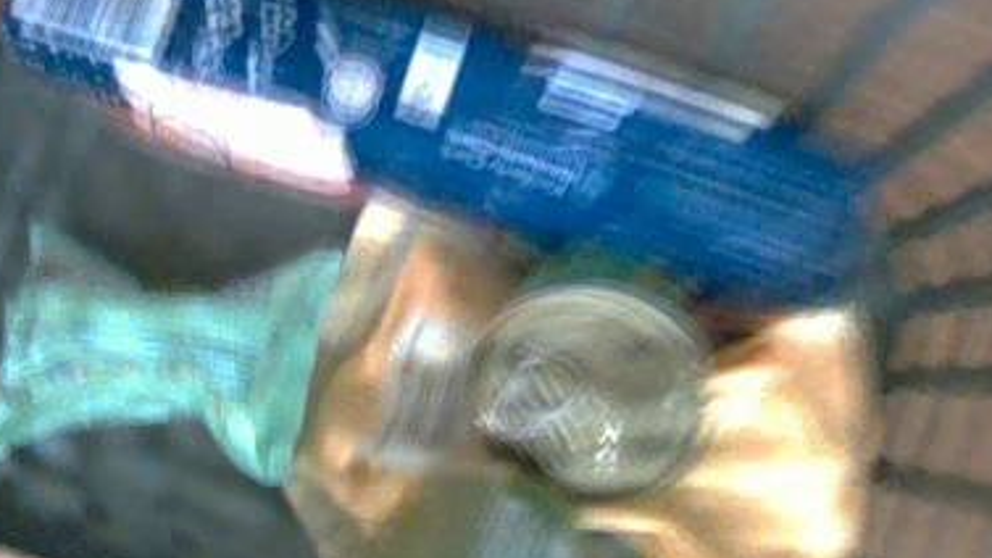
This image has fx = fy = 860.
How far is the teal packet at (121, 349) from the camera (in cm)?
28.3
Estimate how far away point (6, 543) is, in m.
0.303
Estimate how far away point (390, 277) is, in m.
0.313
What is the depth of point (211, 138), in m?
0.273
